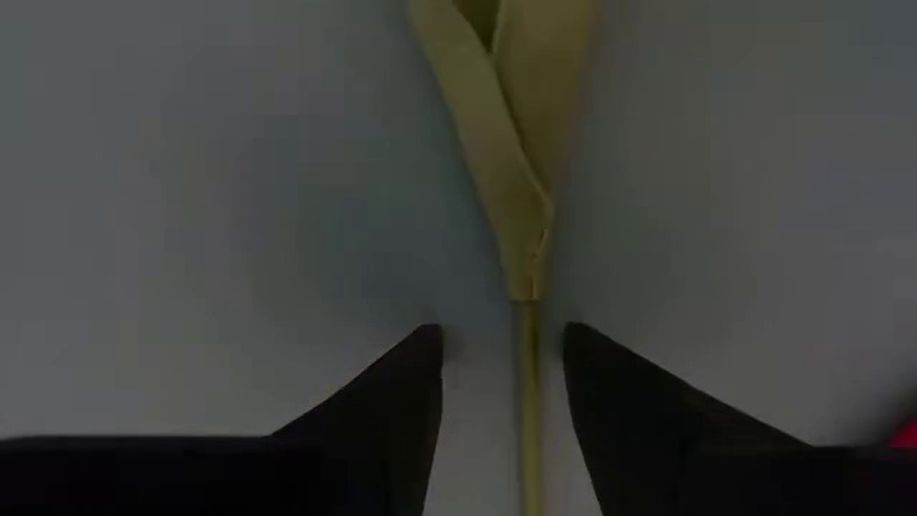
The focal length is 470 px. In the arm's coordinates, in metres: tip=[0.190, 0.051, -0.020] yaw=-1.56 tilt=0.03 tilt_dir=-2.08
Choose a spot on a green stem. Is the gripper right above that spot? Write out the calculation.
Green stem: pixel (529, 417)
Going straight down, the gripper lands at: (507, 338)
Gap right in the image ≈ 0.005 m
Gap up in the image ≈ -0.016 m
Image right, in the arm's axes = (cos(yaw), sin(yaw)) = (cos(-1.56), sin(-1.56)) = (0.011, -1.000)
Image up, in the arm's axes = (-sin(yaw), cos(yaw)) = (1.000, 0.011)
Move = gap right × image right + gap up × image up = 0.005 × (0.011, -1.000) + (-0.016) × (1.000, 0.011) = (-0.016, -0.005) m
Goal = tip + move = (0.190, 0.051) + (-0.016, -0.005) = (0.174, 0.046) m
Length of the move = √((-0.016)² + (-0.005)²) = 0.017 m
Lined up (within 0.02 m)? 0.017 < 0.02, so yes
